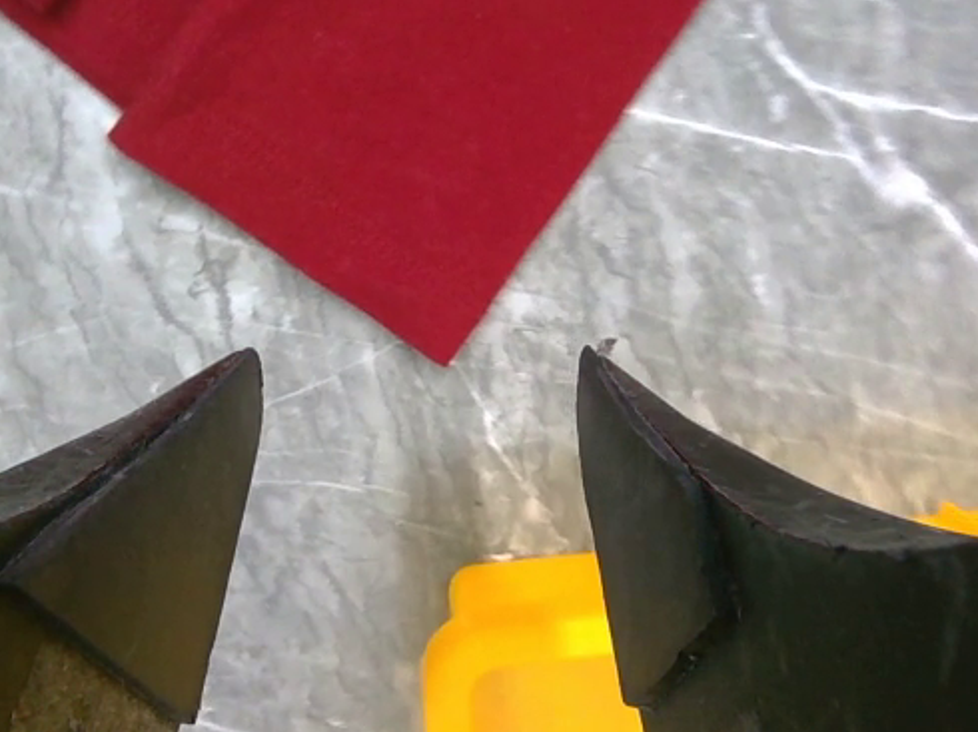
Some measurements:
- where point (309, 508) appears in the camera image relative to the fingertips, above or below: Below.
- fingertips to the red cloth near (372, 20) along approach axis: 0.125 metres.
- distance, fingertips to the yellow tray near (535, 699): 0.180 metres.
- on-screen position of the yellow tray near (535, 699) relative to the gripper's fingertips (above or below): Below.
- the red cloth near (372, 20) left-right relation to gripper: Left.
